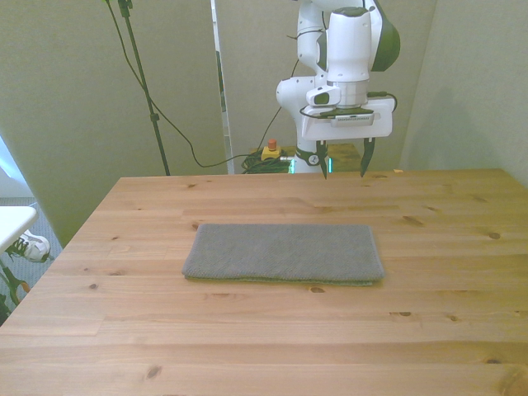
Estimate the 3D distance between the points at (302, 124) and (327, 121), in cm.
5.4
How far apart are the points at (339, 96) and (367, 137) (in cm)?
12.4
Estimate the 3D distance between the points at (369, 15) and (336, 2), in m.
0.235
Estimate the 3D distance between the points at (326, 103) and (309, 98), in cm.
3.6
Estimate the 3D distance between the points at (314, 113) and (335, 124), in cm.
5.4
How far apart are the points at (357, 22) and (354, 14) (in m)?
0.017
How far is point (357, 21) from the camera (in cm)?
59.9
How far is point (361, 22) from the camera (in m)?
0.601
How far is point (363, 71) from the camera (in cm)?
64.1
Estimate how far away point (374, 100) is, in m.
0.694
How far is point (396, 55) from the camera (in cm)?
70.9
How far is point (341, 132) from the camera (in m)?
0.713
